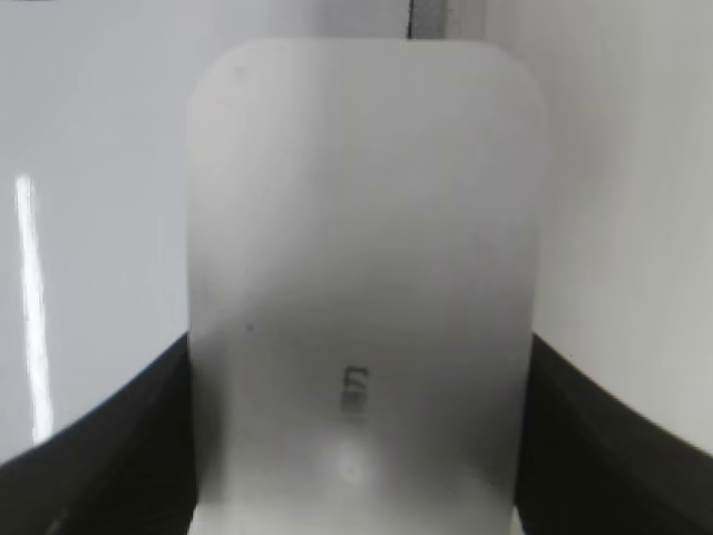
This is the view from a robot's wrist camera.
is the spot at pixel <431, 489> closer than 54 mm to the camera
nope

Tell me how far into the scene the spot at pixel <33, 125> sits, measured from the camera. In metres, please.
0.215

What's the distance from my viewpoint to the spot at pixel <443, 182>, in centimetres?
8.9

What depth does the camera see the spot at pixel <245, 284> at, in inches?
3.6

